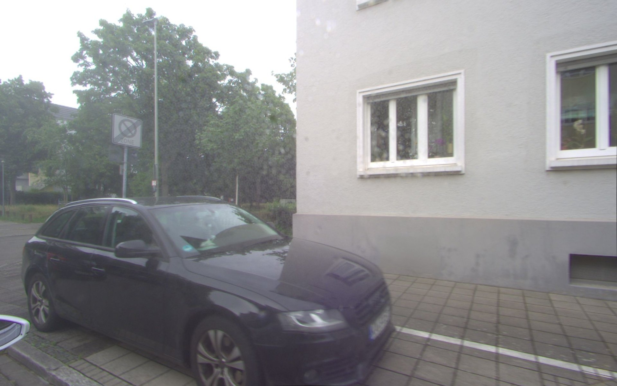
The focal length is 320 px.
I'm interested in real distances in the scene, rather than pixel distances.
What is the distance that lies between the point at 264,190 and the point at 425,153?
38.2m

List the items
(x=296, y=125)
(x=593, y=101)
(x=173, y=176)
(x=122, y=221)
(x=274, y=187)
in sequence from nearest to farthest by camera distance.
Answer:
1. (x=122, y=221)
2. (x=593, y=101)
3. (x=296, y=125)
4. (x=173, y=176)
5. (x=274, y=187)

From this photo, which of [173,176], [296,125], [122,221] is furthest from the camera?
[173,176]

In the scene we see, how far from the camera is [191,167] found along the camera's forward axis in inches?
1202

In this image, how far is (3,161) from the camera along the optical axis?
2825 centimetres

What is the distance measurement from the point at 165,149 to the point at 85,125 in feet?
15.8

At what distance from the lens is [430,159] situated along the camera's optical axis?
230 inches

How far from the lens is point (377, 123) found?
643cm

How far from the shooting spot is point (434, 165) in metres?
5.57

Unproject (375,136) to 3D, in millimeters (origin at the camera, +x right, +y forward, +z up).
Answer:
(1368, 6467, 1219)

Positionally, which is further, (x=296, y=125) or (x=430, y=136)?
(x=296, y=125)

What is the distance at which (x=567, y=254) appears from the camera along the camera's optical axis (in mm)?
4380

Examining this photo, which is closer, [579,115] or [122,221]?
[122,221]

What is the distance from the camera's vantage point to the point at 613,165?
13.6 ft

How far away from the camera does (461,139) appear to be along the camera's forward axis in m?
5.13

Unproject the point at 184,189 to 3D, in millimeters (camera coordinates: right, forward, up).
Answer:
(-12135, 30904, 849)

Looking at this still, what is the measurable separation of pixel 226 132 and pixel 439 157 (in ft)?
36.7

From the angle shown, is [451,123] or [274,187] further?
[274,187]

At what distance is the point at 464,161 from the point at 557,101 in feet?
4.71

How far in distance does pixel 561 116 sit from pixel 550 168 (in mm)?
793

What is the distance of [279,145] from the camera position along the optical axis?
3279cm

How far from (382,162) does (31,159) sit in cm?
3575

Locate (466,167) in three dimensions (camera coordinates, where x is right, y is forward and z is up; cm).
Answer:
(255, 510, 49)
